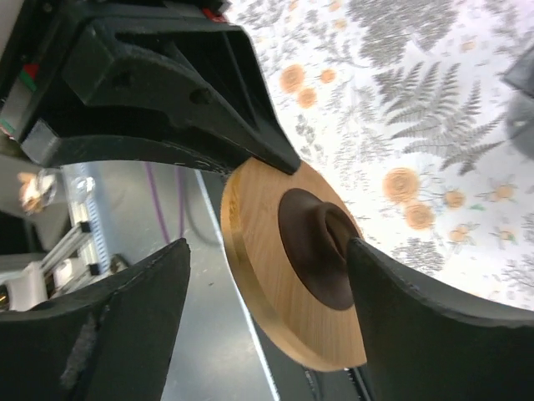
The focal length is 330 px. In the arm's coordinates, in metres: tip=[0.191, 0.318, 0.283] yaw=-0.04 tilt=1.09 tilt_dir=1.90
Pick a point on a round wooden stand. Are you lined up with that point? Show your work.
Round wooden stand: at (288, 225)
Spot straight below the gripper: (266, 246)
Offset right in the picture ≈ 0.008 m
Offset up in the picture ≈ 0.009 m
Picture right, in the arm's axes = (cos(yaw), sin(yaw)) = (cos(-0.04), sin(-0.04)) = (0.999, -0.040)
Picture up, in the arm's axes = (-sin(yaw), cos(yaw)) = (0.040, 0.999)
Move = offset right × picture right + offset up × picture up = 0.008 × (0.999, -0.040) + 0.009 × (0.040, 0.999) = (0.008, 0.009) m
New position = tip + move = (0.191, 0.318) + (0.008, 0.009) = (0.199, 0.327) m
Length of the move = √(0.008² + 0.009²) = 0.012 m
Lined up (within 0.02 m)? 0.012 < 0.02, so yes
